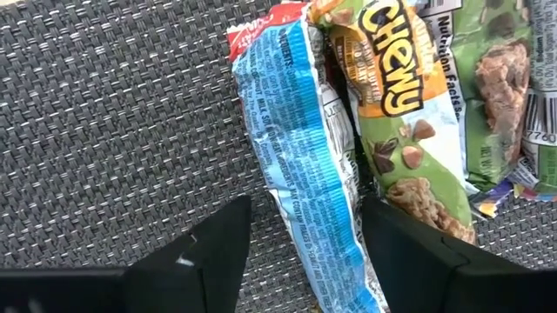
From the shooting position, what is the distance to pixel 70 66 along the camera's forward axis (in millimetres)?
94

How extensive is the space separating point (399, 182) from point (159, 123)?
8.7 centimetres

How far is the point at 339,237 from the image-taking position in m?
0.092

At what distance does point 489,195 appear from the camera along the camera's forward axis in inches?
4.21

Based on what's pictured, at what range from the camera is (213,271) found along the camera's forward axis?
0.217 feet

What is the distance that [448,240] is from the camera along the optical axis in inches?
2.73

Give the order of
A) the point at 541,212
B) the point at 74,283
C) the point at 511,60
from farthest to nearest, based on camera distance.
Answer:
the point at 541,212 → the point at 511,60 → the point at 74,283

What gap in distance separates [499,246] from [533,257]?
2.2 cm

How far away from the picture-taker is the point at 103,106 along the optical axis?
99 mm

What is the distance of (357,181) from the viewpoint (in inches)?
3.91

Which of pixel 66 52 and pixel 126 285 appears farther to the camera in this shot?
pixel 66 52

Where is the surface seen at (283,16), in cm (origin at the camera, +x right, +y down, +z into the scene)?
(0.1, -4.0, 7.7)

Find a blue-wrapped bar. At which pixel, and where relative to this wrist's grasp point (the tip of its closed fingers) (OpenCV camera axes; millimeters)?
(299, 149), offset (-4, -22, -22)

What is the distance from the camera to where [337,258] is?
0.309ft

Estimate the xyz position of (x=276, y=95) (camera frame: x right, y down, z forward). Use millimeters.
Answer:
(-1, -19, 82)

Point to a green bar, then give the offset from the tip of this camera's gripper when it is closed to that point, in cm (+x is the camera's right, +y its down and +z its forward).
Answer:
(409, 130), offset (3.0, -2.8, -2.2)

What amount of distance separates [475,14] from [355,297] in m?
0.101

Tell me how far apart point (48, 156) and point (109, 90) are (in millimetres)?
33
